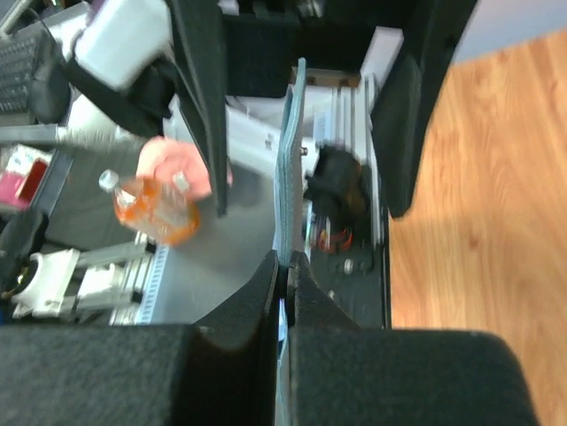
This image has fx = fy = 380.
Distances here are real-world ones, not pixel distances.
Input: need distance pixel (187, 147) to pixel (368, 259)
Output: 17.6 in
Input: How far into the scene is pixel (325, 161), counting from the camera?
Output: 19.9 in
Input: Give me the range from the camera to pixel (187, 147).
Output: 31.1 in
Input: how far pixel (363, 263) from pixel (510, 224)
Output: 7.9 in
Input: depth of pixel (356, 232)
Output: 22.9 in
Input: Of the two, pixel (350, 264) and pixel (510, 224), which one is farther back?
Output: pixel (350, 264)
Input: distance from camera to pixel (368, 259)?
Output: 21.7 in
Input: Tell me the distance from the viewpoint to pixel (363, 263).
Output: 21.8 in
